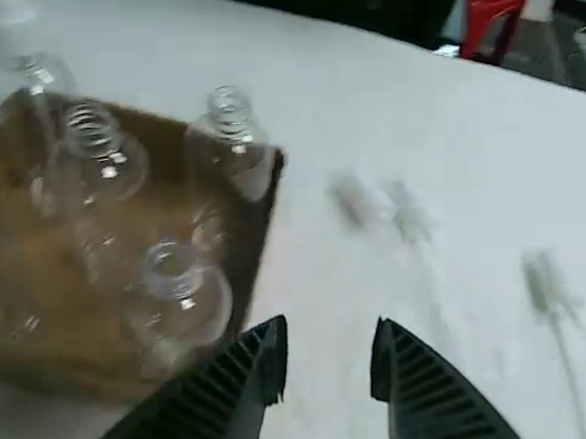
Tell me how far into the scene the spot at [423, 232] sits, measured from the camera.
35.0 cm.
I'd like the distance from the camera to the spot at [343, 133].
39.2 cm.
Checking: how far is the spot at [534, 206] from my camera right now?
37.8 cm.
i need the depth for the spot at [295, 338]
29.7 cm.
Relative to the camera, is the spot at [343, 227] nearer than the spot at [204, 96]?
Yes.
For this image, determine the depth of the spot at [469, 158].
39.6 cm.
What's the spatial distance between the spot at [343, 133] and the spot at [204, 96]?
10.6 cm.
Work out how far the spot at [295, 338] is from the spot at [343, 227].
8.2 cm.
